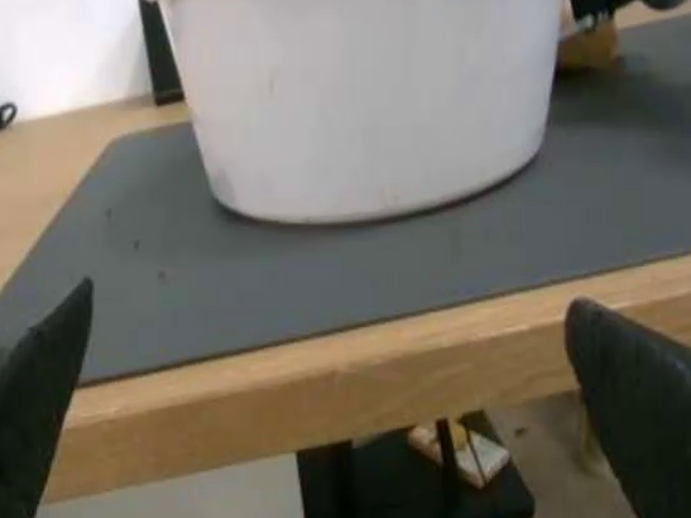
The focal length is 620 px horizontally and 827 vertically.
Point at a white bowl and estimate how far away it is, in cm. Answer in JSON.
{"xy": [365, 72], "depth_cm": 26.2}
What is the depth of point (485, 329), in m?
0.22
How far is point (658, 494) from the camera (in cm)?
9.9
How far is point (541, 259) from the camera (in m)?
0.25
